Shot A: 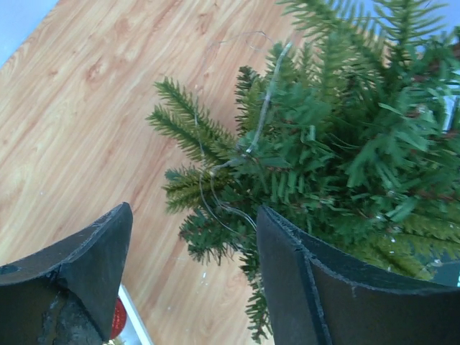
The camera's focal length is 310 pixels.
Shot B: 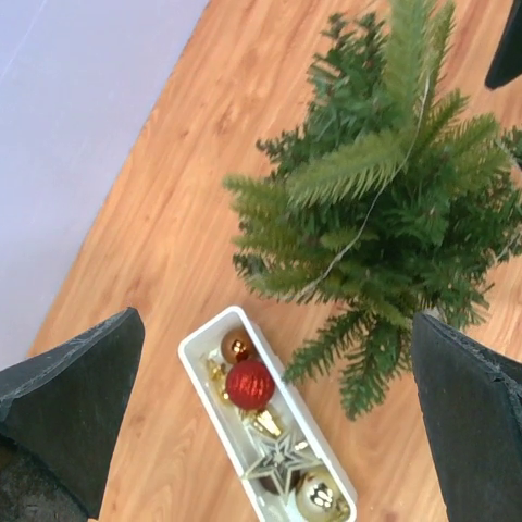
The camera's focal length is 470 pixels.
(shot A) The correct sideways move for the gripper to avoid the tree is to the left.
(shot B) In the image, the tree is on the right.
